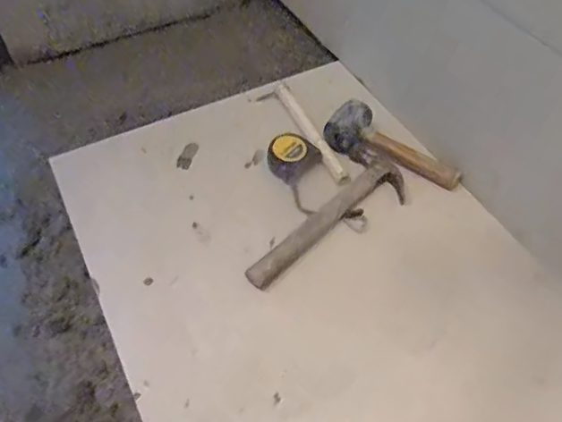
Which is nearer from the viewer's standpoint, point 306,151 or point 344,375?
point 344,375

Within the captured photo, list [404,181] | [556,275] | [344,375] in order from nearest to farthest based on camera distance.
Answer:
1. [344,375]
2. [556,275]
3. [404,181]

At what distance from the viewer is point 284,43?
46.10 inches

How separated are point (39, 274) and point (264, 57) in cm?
68.6

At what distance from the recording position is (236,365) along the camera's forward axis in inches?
26.42

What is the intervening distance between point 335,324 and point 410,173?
1.010 ft

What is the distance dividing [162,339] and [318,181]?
0.347 meters

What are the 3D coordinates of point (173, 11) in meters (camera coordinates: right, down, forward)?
(-0.233, -0.433, 1.119)

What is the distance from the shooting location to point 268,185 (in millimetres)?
840

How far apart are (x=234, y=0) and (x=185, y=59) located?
176 millimetres

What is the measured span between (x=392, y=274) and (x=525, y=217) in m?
0.223

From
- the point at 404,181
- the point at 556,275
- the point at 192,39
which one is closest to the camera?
the point at 556,275

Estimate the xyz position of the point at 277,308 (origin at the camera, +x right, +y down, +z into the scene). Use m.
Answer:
(-0.004, 0.135, 0.711)

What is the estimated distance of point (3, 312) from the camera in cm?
72.0

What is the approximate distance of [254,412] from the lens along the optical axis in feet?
2.077

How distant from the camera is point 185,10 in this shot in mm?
1137

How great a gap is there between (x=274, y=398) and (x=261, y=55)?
0.788 m

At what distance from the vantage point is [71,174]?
2.815 feet

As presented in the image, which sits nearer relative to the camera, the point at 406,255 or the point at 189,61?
the point at 406,255

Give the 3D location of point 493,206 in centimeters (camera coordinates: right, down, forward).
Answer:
(33.1, -0.8, 80.5)

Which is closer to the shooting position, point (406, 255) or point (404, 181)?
point (406, 255)

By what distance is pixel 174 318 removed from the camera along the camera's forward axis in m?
0.706

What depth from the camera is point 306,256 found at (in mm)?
756
